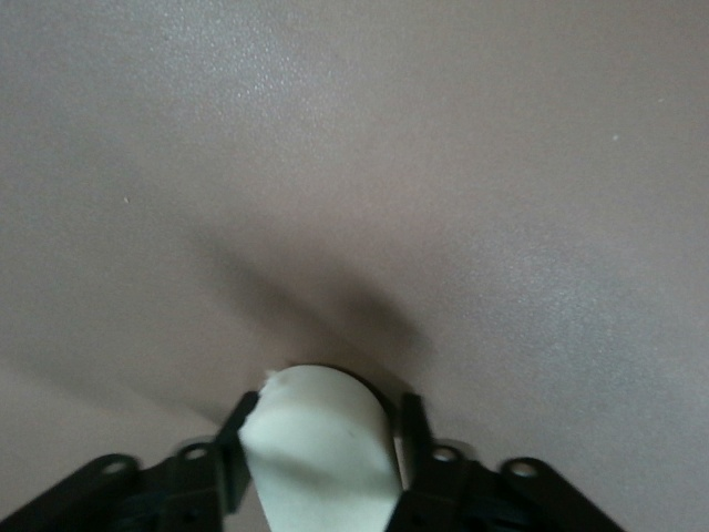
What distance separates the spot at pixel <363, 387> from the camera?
In this image, the depth of the spot at pixel <363, 387> is roughly 15 cm.
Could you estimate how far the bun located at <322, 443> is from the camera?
From the viewpoint of this photo, the bun located at <322, 443> is 13 cm away.
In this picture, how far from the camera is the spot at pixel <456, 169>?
The camera sees the spot at pixel <456, 169> at a depth of 14 cm.
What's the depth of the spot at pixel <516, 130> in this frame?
The distance from the camera to the spot at pixel <516, 130> is 13 cm.
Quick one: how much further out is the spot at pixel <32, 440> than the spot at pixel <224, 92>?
The range offset of the spot at pixel <32, 440> beyond the spot at pixel <224, 92> is 3 cm.
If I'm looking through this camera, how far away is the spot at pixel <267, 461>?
In camera coordinates, the spot at pixel <267, 461> has a depth of 13 cm.
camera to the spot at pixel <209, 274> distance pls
Looking through the camera, the spot at pixel <209, 274> is about 14 cm away.
